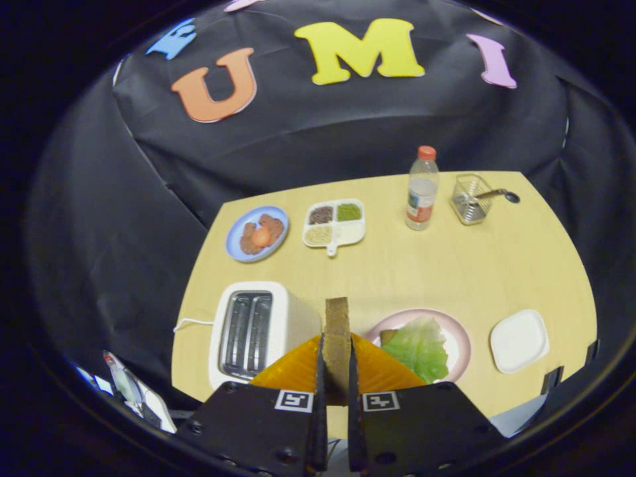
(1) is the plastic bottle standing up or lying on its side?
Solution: standing upright
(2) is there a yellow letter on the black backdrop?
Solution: yes, there's a yellow letter m on it.
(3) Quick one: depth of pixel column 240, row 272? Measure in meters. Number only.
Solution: 0.545
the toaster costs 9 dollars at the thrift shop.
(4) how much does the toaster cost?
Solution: 9 dollars
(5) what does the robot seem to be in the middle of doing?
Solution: making a sandwich
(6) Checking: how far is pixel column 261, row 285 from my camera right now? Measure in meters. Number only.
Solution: 0.304
